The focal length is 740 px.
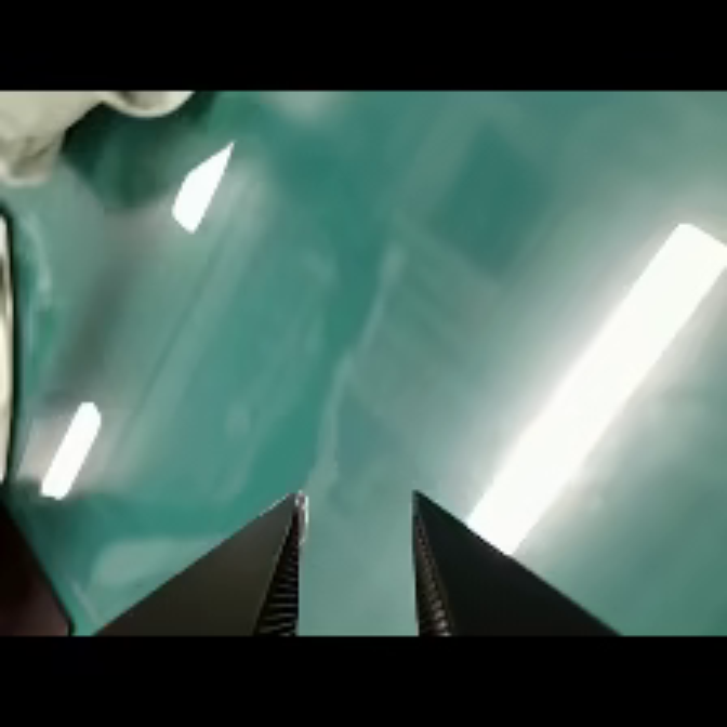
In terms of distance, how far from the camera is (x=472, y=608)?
0.124 meters

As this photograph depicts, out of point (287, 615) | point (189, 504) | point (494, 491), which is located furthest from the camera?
point (189, 504)

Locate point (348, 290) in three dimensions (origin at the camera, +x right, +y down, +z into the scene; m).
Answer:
(0.019, -0.064, 0.422)

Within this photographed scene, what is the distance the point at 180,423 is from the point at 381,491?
17.4 centimetres

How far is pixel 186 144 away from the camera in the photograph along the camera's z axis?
0.501 m

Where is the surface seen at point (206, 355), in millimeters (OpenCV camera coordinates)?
(-74, -33, 500)

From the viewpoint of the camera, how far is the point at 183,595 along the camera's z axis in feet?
0.374

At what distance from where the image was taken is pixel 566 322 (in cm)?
34.4

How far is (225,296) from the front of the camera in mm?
486

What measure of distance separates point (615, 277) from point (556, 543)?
125mm

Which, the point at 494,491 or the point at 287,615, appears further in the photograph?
the point at 494,491

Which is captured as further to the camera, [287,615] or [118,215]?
[118,215]

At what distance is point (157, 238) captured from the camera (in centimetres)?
52.5

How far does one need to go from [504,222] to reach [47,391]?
421mm

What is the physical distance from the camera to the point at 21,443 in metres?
0.655

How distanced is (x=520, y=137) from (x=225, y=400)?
243mm

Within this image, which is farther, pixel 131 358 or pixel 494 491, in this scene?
pixel 131 358

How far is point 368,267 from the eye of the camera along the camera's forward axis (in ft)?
1.355

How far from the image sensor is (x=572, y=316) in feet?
1.121

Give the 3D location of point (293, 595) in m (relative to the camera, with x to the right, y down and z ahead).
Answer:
(-0.004, 0.039, 0.151)

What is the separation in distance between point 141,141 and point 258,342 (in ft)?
0.603

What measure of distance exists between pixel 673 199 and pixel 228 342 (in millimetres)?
273

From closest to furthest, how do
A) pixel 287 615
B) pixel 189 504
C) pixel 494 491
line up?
pixel 287 615
pixel 494 491
pixel 189 504
